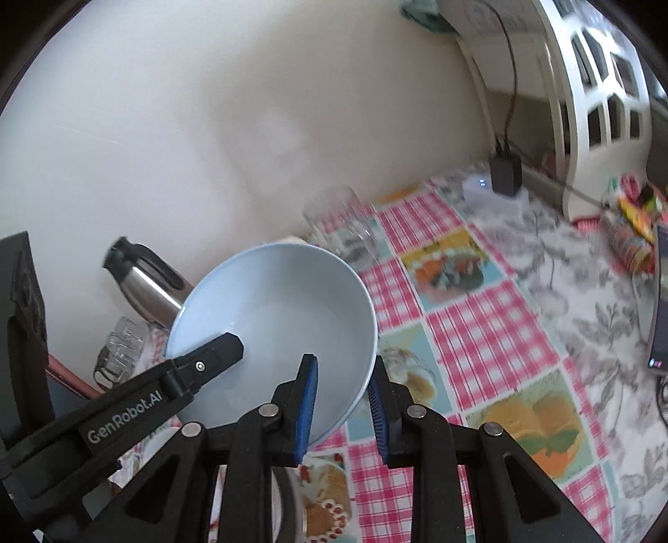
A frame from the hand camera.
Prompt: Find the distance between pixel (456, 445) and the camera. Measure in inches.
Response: Roughly 2.5 inches.

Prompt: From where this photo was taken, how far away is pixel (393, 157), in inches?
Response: Roughly 18.7 inches.

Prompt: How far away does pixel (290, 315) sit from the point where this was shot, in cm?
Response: Roughly 15.2 centimeters.

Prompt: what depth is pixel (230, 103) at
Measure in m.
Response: Roughly 0.353 meters.

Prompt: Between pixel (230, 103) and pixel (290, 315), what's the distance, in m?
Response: Roughly 0.458 meters.

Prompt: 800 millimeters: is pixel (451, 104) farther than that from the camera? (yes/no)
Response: No.

